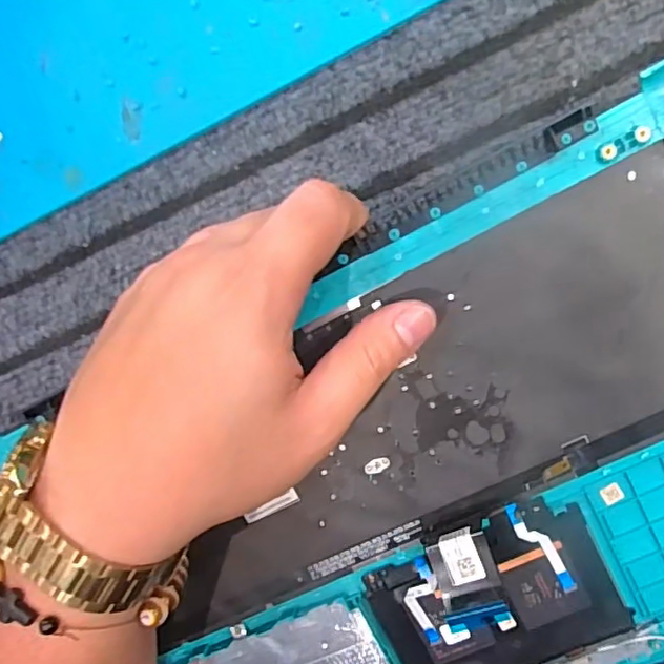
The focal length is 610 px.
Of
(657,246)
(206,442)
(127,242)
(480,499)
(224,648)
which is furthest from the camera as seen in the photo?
(127,242)

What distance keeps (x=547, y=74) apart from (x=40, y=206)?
9.96 inches

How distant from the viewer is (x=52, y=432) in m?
0.216

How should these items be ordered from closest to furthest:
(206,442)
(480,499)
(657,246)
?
(206,442)
(657,246)
(480,499)

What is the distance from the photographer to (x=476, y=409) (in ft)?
0.818

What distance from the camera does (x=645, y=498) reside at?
24.3 centimetres

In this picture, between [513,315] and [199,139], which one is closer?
[513,315]

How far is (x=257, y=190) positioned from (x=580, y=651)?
262 mm

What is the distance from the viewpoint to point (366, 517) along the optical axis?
267 millimetres

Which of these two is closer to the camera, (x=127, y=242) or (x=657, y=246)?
(x=657, y=246)

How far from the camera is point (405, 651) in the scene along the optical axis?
271 mm

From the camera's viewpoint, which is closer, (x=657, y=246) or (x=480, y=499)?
(x=657, y=246)

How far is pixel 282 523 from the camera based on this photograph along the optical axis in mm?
275

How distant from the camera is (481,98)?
27.8 cm

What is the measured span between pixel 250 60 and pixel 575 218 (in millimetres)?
171

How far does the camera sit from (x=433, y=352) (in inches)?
9.83

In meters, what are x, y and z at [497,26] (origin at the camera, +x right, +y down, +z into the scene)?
(0.076, -0.133, 0.278)

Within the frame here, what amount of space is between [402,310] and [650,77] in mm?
123

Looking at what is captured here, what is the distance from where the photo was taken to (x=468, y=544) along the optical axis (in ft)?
0.774

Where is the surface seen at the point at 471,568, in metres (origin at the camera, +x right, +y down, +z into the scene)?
(0.057, 0.097, 0.233)

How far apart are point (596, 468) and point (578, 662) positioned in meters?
0.091

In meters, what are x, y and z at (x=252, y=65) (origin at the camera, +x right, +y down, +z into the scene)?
(-0.034, -0.122, 0.306)

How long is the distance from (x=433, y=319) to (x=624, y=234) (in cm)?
8.1
